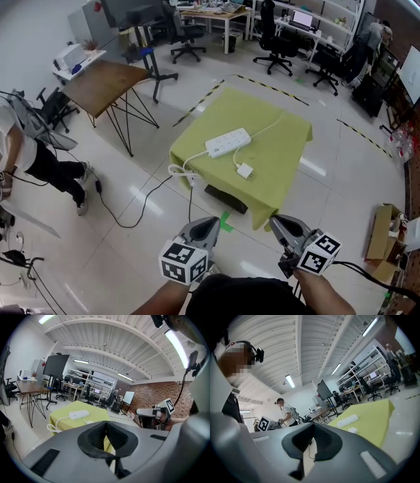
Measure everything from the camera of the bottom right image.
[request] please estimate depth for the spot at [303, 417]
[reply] 10.3 ft
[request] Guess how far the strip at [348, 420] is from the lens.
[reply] 1.4 ft
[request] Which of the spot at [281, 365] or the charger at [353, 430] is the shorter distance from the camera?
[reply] the charger at [353, 430]
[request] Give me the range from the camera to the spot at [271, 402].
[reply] 9.5 ft
